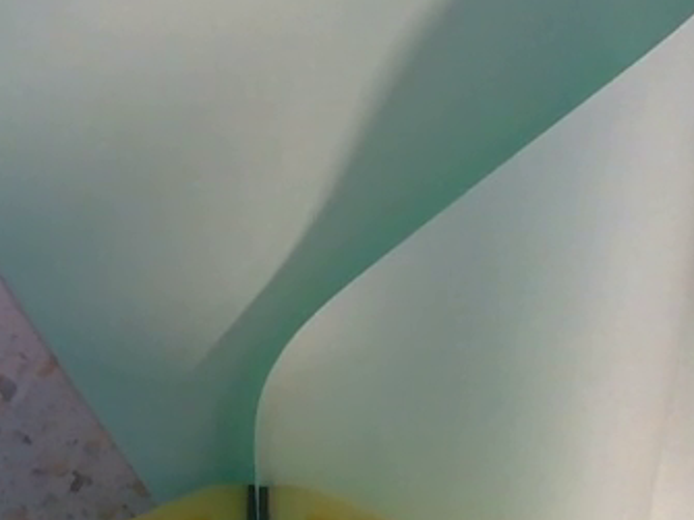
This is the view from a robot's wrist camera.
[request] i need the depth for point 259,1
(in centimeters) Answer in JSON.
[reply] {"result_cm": 9.2}
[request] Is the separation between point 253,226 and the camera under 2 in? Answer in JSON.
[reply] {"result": false}
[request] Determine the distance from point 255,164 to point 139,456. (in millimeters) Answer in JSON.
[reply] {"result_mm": 36}
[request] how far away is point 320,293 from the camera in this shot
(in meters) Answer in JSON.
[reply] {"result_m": 0.096}
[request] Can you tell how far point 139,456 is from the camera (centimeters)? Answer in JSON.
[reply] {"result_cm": 9.2}
